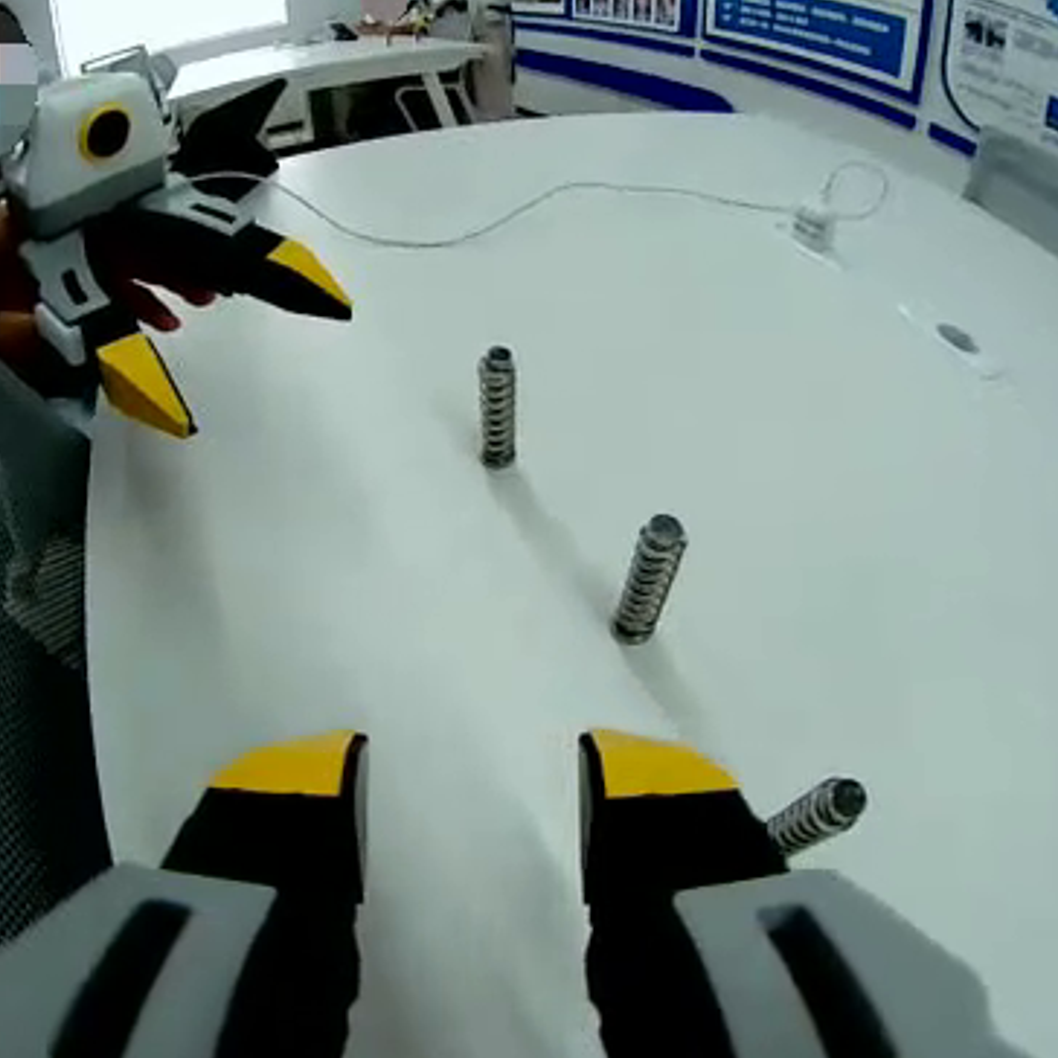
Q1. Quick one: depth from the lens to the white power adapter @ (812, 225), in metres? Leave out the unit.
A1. 0.461

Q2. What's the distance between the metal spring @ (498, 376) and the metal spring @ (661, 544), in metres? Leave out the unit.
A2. 0.105

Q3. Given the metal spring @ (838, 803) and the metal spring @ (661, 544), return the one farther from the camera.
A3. metal spring @ (661, 544)

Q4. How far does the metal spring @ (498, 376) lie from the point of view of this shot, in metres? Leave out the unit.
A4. 0.251

